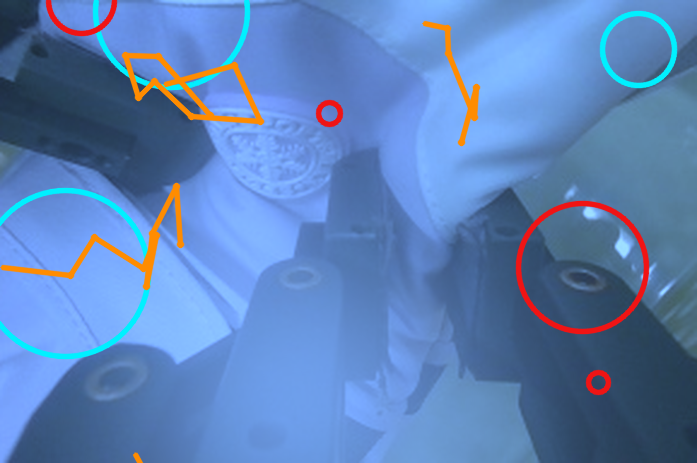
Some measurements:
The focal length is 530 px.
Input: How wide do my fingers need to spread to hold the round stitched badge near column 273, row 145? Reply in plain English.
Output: In reality, the round stitched badge near column 273, row 145 is 2.1 cm wide.
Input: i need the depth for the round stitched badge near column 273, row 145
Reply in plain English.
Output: The depth of the round stitched badge near column 273, row 145 is 8.6 cm.
